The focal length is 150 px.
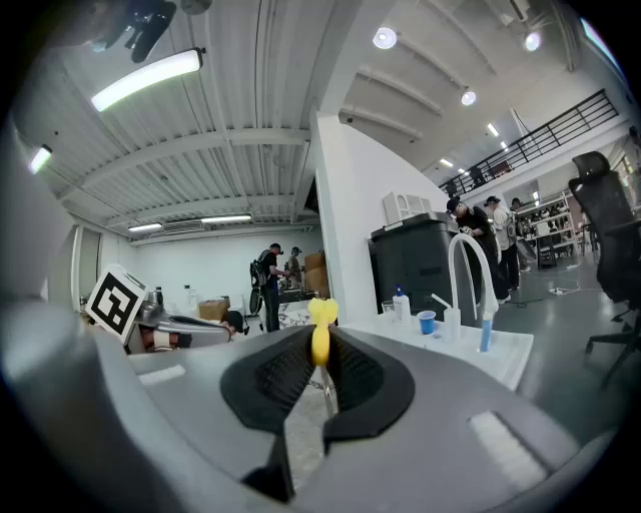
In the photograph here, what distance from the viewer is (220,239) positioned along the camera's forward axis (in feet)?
12.487

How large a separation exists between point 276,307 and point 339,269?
69.85 inches

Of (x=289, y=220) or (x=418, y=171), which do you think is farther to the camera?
(x=289, y=220)

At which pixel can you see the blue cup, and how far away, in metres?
[428, 322], 0.484 metres

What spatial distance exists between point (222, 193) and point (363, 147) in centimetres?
298.9

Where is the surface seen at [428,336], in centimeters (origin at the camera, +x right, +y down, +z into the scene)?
(39.8, 32.3, 46.6)

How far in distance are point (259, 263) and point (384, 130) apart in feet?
19.129

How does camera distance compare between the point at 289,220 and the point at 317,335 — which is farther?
the point at 289,220

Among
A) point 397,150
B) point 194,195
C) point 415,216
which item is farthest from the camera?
point 397,150

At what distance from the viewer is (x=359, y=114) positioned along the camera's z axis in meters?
3.682

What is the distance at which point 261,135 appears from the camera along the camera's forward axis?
1470mm

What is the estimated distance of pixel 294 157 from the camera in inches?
85.20

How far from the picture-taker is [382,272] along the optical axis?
3.369 ft

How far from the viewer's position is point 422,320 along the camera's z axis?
50.3cm

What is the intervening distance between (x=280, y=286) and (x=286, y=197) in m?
1.950

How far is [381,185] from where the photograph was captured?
7.838 ft

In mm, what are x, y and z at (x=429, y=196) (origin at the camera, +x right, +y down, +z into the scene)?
(2244, -1176, 2742)

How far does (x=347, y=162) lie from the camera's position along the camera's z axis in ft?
3.807

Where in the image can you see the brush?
(321, 329)
